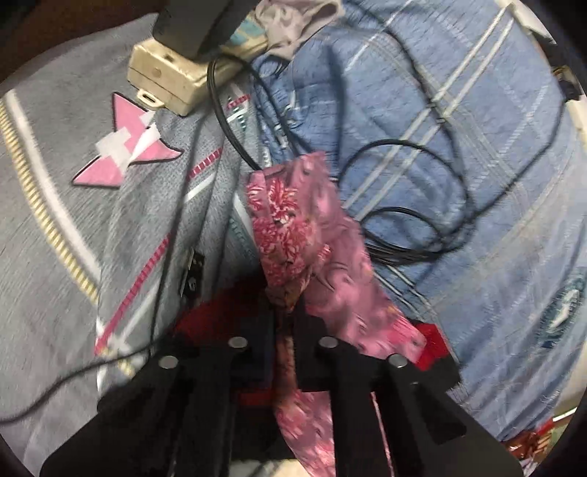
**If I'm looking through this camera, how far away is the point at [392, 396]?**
2.0 in

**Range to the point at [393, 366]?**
2.4 in

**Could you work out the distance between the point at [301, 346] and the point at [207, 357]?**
1.3 in

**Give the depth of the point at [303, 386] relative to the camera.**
2.5 in

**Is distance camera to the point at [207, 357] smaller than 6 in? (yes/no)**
yes

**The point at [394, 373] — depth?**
2.2 in

